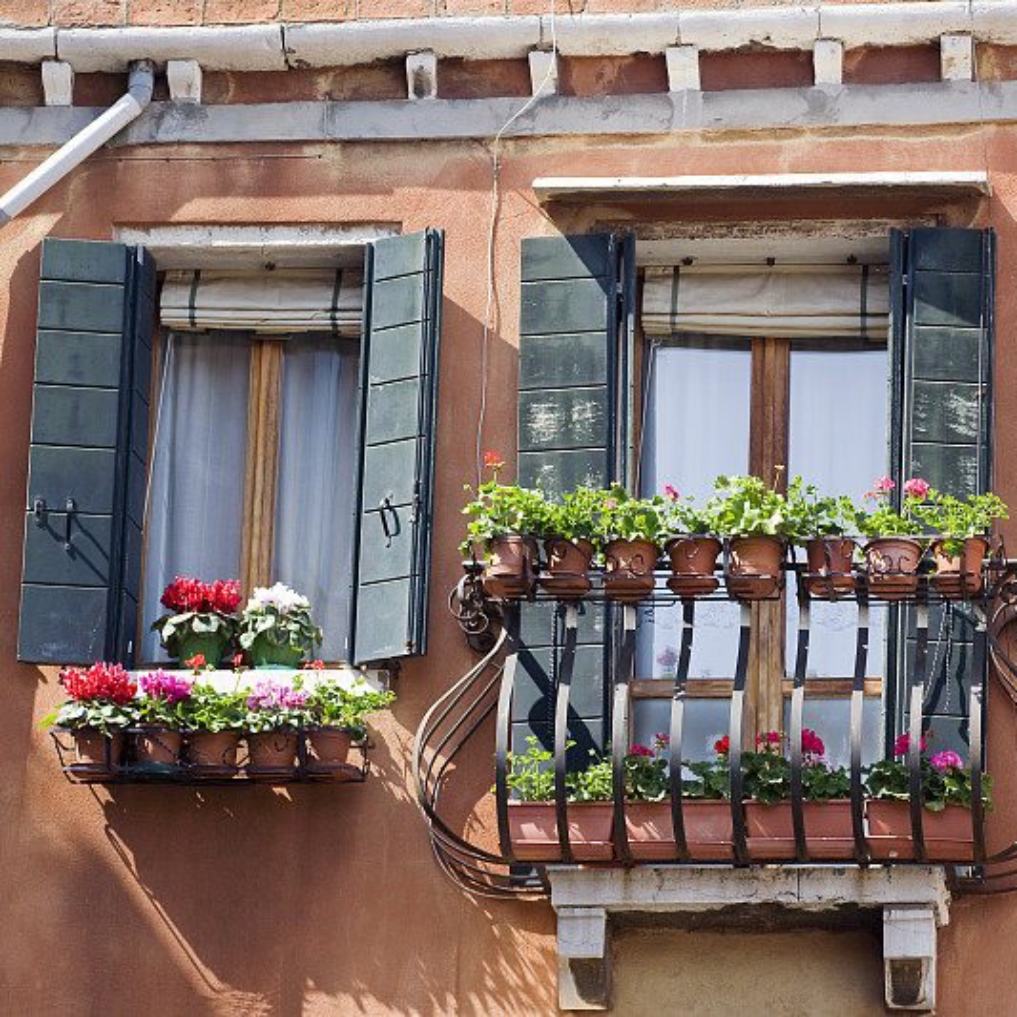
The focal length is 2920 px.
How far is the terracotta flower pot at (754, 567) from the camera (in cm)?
1003.9
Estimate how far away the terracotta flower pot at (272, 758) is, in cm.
1032.0
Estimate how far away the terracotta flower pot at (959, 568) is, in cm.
1003.9
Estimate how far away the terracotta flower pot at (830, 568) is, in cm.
1006.2
